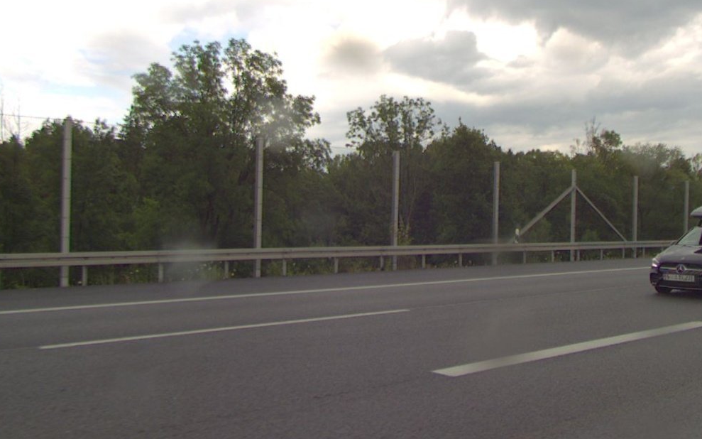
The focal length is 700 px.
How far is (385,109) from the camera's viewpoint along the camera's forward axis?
75771 mm

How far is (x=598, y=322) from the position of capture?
10.5m

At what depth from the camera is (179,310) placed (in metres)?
11.6

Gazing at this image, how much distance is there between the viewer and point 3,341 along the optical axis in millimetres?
8527

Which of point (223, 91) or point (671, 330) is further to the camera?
point (223, 91)

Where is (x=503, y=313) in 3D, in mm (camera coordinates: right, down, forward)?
(2479, 1475, 11437)

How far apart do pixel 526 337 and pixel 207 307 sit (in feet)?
18.3

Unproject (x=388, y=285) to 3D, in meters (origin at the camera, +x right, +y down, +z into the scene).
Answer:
(0.87, 1.48, 16.25)

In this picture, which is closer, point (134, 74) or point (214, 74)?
point (214, 74)

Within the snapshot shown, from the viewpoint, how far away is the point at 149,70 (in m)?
45.7

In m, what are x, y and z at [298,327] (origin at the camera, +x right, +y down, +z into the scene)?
(-0.72, 1.42, 9.64)

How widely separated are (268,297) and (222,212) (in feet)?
95.6

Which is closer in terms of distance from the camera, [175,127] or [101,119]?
[175,127]

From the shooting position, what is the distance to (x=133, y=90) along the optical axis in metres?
48.7

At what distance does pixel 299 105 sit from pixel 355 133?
1255 inches

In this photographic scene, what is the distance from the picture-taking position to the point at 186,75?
44608 mm

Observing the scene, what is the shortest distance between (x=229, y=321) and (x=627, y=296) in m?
8.34

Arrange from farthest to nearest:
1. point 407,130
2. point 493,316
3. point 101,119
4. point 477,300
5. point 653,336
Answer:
point 407,130 → point 101,119 → point 477,300 → point 493,316 → point 653,336

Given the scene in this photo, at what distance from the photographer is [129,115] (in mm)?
46820

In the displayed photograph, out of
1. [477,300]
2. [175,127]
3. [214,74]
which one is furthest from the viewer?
[175,127]

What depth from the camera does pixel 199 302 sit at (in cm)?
1271

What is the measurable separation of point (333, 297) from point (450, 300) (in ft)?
7.31

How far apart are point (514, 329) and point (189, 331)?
441cm
